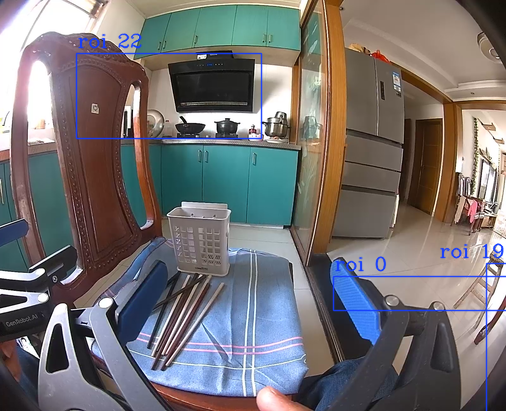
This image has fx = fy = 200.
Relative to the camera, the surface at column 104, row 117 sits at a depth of 0.30 m.
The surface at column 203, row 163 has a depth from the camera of 1.65 m.
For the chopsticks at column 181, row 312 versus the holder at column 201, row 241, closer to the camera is the chopsticks.
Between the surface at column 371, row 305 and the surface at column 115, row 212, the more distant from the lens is the surface at column 115, row 212.
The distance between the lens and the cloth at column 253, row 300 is 0.37 m.
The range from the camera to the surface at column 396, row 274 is 1.12 m.
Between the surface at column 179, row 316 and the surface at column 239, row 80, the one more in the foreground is the surface at column 179, row 316.
